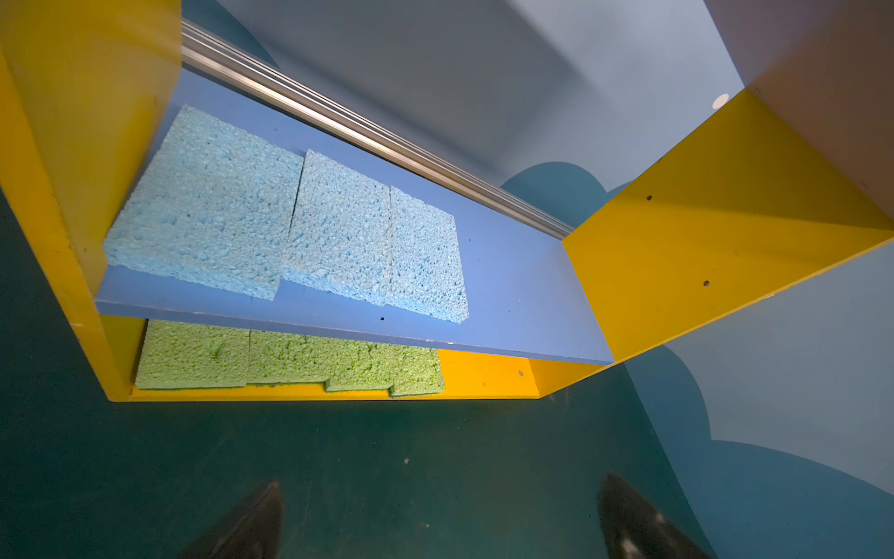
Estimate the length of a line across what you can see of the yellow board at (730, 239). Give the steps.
True size ≈ 19.7 cm
Opposite edges: (685, 138), (758, 300)
Size in the image = sqrt((758 - 685)^2 + (300 - 138)^2) = 178 px
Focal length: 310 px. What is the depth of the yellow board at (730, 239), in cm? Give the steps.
Depth = focal length * true size / size in the image = 310 * 19.7 / 178 = 34.3 cm
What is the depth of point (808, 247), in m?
0.290
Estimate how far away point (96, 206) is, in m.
0.137
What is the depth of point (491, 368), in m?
0.467
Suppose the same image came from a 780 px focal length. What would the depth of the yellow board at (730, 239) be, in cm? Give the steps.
Depth = focal length * true size / size in the image = 780 * 19.7 / 178 = 86.3 cm
